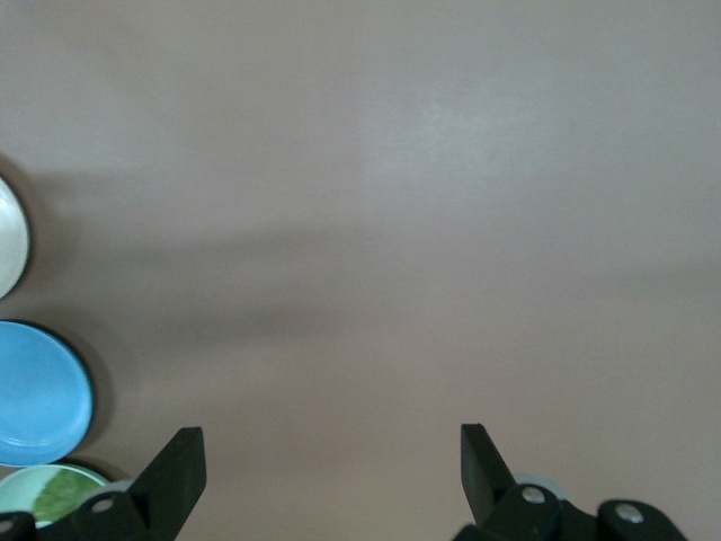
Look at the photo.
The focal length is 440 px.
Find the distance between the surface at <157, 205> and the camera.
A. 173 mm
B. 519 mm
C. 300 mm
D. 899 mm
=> B
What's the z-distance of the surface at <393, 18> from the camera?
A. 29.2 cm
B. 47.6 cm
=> B
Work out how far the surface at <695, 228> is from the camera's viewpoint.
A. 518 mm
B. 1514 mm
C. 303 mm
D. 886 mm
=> A
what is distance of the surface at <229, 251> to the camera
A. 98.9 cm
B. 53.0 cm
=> B
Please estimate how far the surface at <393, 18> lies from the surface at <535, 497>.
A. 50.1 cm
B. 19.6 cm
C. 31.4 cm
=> A
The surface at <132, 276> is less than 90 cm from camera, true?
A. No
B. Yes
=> B
